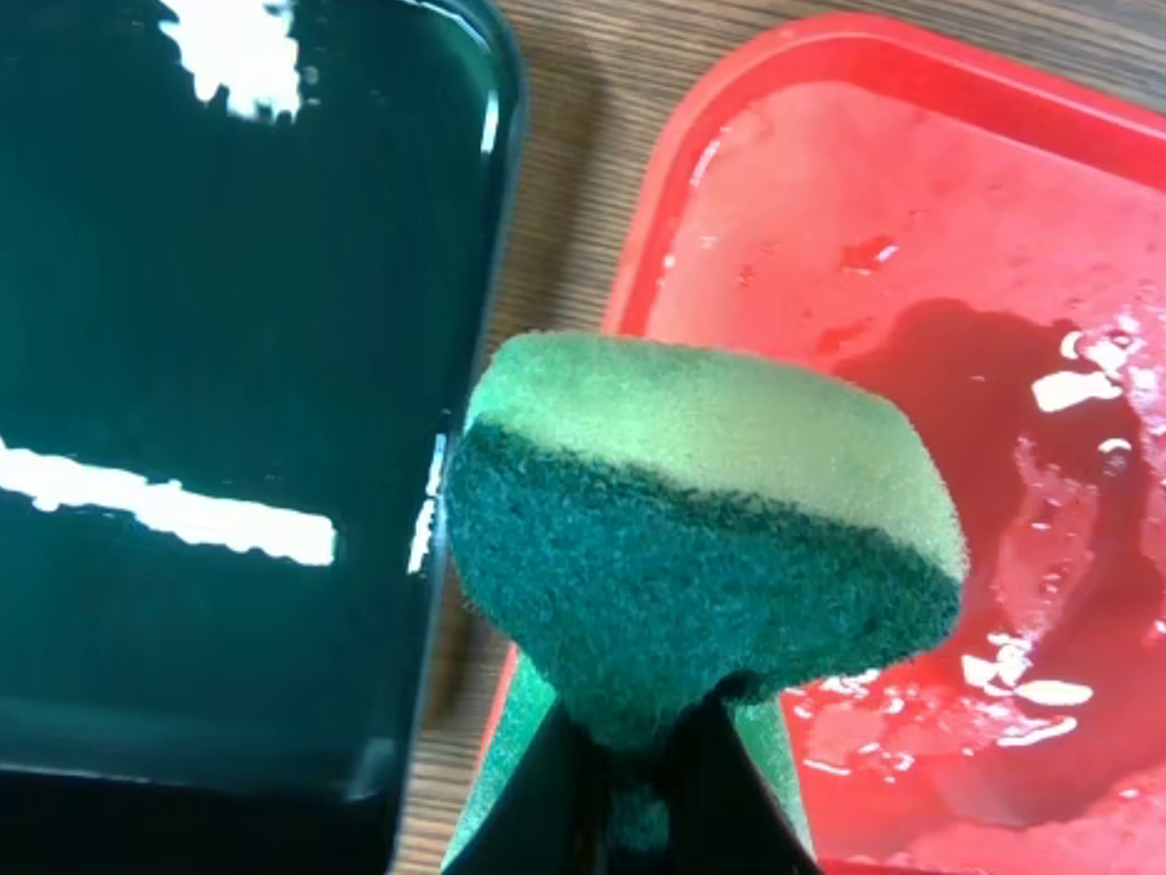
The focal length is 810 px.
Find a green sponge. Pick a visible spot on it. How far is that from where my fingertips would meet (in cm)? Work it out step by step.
Where the fingertips would meet: at (633, 715), depth ≈ 9.5 cm
Green sponge: at (708, 549), depth ≈ 7.5 cm
Ahead = object depth - fingertip depth = 7.5 - 9.5 = -2.0 cm
Right of the fingertips ≈ 0.7 cm
Down from the fingertips ≈ -2.3 cm
Distance = sqrt(ahead^2 + right^2 + down^2) = sqrt((-2.0)^2 + 0.7^2 + (-2.3)^2) = 3.1 cm
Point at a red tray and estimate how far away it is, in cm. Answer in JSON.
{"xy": [1124, 300], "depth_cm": 23.5}
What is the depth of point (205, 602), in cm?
24.7
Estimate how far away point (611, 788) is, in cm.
8.0
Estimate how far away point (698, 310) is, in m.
0.225
